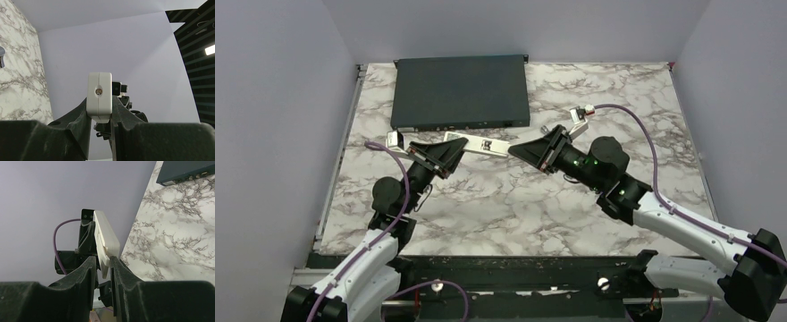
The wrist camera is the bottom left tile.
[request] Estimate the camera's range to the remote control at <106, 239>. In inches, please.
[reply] 6.2 inches
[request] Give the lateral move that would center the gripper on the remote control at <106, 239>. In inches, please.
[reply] right: 0.2 inches
